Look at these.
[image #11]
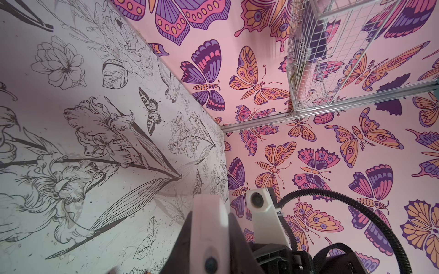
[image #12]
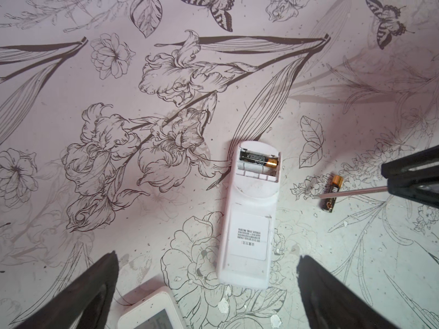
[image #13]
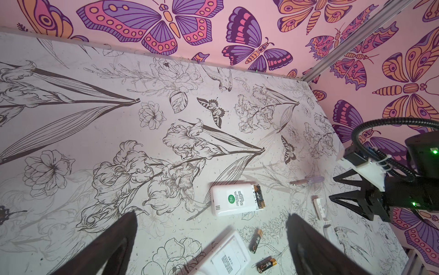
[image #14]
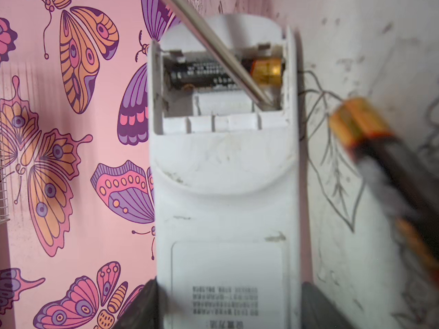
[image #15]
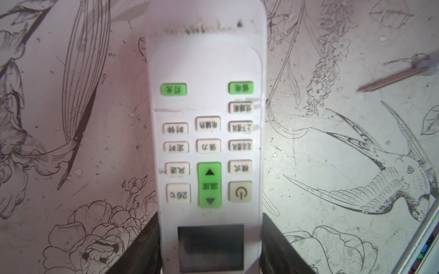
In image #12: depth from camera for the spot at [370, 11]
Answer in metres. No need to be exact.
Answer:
0.30m.
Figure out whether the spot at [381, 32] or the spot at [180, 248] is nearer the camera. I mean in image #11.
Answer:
The spot at [180, 248].
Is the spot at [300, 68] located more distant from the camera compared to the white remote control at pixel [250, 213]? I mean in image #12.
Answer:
Yes.
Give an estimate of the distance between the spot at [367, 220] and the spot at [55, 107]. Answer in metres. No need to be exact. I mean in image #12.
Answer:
0.40m.
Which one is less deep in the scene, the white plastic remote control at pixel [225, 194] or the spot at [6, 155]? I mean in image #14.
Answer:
The white plastic remote control at pixel [225, 194].
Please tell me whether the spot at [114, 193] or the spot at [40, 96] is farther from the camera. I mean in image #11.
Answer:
The spot at [114, 193].
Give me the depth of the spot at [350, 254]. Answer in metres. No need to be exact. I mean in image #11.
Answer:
0.22m.
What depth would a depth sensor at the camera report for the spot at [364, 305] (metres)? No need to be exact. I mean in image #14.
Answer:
0.06m.
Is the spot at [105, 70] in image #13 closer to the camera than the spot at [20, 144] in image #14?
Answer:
Yes.
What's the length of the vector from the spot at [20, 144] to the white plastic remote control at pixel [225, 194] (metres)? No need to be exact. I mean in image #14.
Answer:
0.52m.
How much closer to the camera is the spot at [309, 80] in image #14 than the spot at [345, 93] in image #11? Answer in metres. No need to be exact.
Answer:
0.63m.
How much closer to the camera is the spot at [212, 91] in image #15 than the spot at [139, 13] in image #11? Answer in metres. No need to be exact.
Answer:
0.27m.
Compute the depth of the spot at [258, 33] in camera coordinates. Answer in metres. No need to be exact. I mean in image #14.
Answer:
0.09m.
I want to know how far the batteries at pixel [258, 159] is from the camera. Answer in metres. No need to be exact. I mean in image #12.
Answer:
0.22m.
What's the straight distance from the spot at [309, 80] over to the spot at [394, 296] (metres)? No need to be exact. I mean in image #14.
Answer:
0.06m.
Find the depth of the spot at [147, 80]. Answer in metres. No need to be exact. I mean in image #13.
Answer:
0.37m.
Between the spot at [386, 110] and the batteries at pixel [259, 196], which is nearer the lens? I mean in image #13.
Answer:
The batteries at pixel [259, 196].
